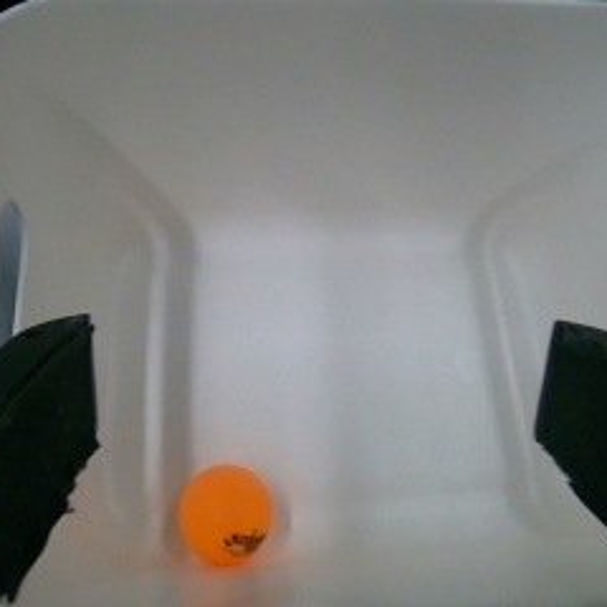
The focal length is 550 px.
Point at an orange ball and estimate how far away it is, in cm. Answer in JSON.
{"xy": [223, 507], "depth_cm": 23.5}
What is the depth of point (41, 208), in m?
0.208
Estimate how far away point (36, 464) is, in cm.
7.3
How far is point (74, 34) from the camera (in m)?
0.183
